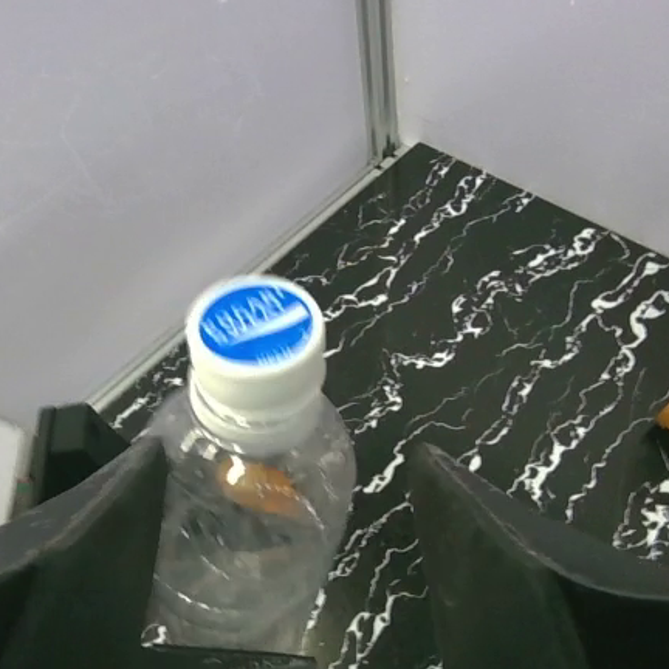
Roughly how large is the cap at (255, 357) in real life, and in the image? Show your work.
Actual span ≈ 3.8 cm
Opposite edges: (255, 276), (255, 442)
Span in pixels = 442 - 276 = 166 px
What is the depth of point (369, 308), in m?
0.70
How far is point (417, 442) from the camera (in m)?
0.60
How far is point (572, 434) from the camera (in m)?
0.58
